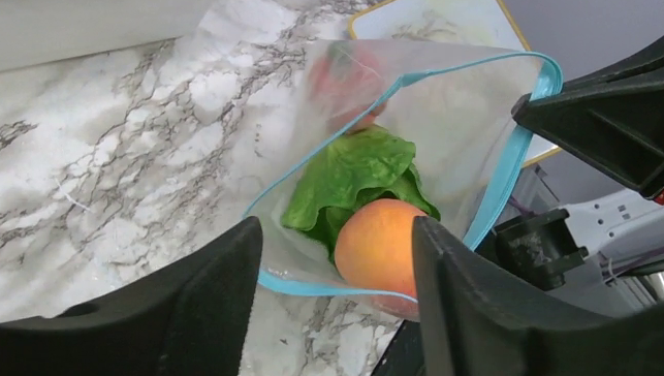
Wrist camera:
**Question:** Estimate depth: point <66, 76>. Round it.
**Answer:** I'd say 0.41 metres.

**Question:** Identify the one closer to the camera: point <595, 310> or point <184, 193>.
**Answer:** Pretty sure it's point <184, 193>.

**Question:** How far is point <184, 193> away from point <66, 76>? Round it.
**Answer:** approx 0.15 metres

